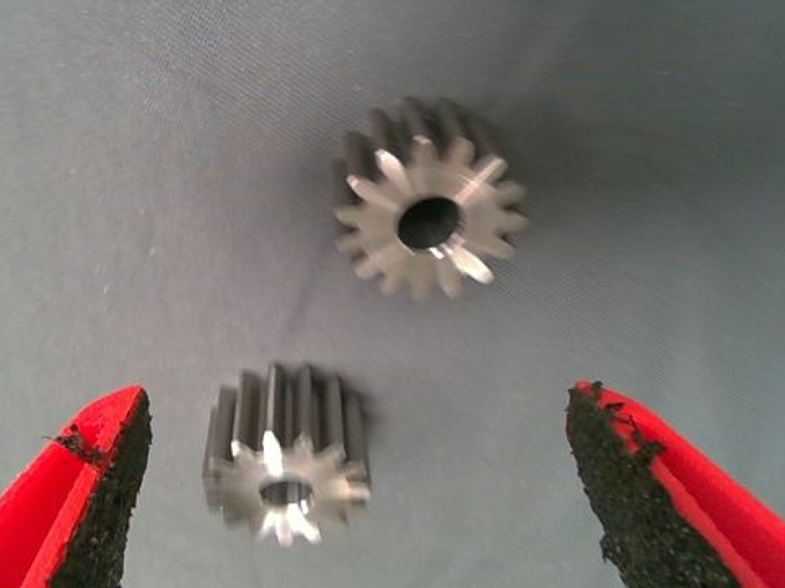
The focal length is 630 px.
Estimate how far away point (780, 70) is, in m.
0.148
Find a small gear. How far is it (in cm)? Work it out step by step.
Location: (424, 214)
Endpoints: (348, 203), (524, 193)
Apparent size = √((524 - 348)² + (203 - 193)²) = 176 px
Real size ≈ 3.8 cm
Depth = focal length × real size / apparent size = 630 × 3.8 / 176 = 13.6 cm
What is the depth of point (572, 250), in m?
0.173
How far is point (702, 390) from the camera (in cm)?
20.1
